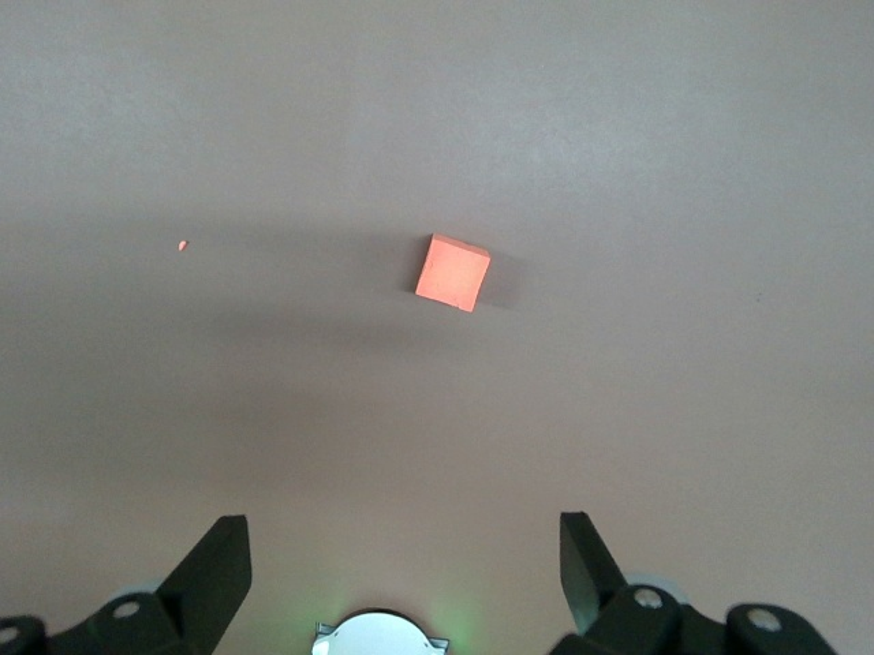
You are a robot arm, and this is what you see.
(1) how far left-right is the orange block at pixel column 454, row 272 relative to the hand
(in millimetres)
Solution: I'd say 28mm right.
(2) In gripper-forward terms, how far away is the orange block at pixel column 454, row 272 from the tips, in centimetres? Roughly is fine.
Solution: Something like 39cm.
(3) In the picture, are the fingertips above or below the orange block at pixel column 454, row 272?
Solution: The fingertips appear below the orange block at pixel column 454, row 272 in the picture.
